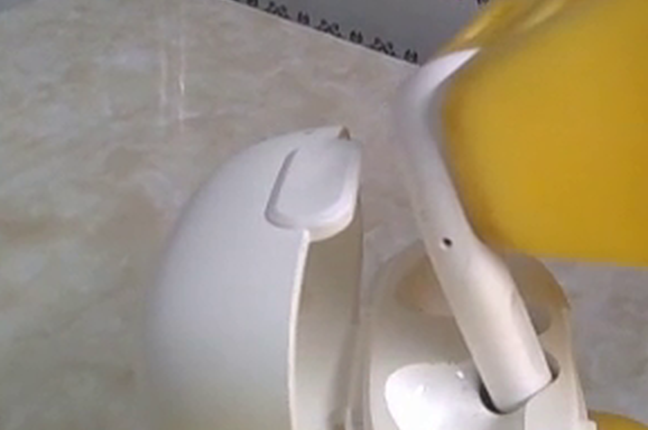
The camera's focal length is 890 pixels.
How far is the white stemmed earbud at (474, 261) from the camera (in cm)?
8.0
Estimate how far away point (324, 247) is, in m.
0.080
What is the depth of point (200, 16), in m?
0.759
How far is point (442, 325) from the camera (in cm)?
8.5
